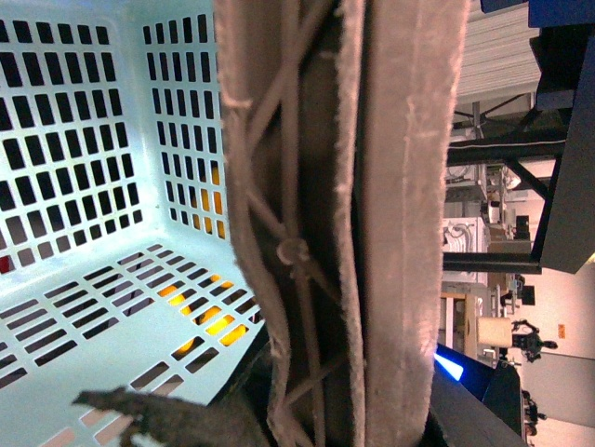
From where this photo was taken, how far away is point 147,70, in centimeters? The camera is 30.0cm from point 147,70.
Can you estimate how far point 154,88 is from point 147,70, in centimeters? Just about 1.4cm.
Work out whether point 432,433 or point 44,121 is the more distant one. Probably point 44,121.
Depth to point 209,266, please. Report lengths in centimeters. Somewhere near 32.2cm.
